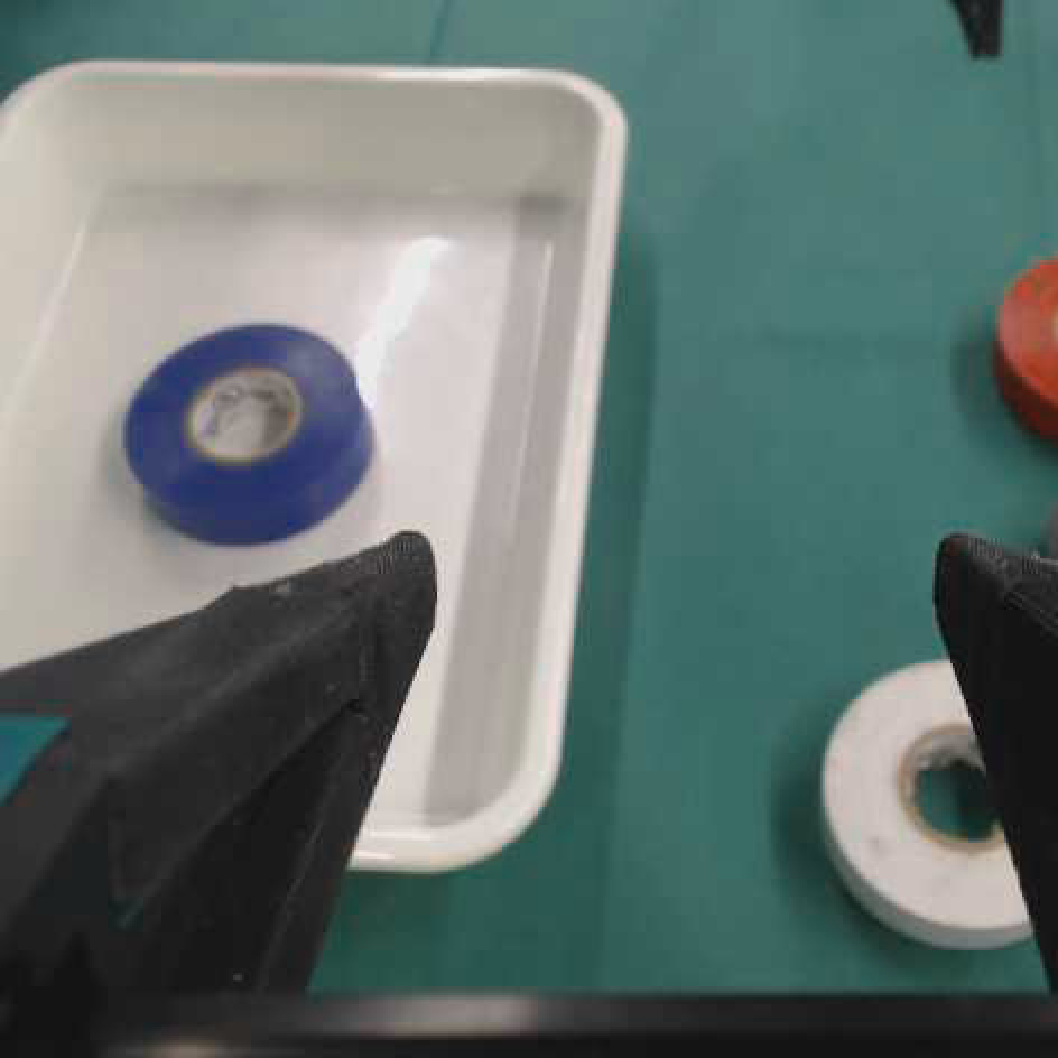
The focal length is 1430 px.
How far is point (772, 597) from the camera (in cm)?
44.3
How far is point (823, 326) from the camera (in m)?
0.50
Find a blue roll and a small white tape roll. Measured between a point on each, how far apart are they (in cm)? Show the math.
Blue roll: pixel (245, 431), depth: about 46.8 cm
Small white tape roll: pixel (938, 888), depth: about 37.2 cm
Difference across the image: about 24.3 cm
Depth difference = 46.8 - 37.2 = 9.6 cm
Total distance = sqrt(difference across the image^2 + depth difference^2) = sqrt(24.3^2 + 9.6^2) = 26.1 cm
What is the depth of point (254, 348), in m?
0.47
